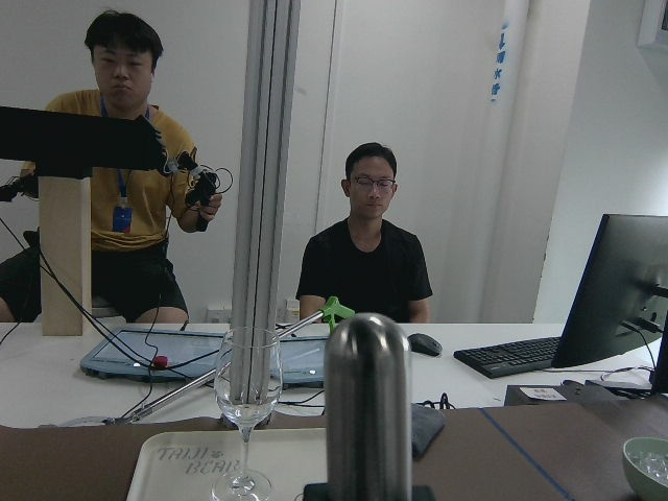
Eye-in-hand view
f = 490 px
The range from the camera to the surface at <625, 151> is 7.5 feet.
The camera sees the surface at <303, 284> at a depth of 5.7 feet.
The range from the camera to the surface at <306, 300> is 5.5 feet.
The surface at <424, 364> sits 4.1 feet from the camera.
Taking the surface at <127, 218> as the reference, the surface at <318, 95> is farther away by 2.9 feet.
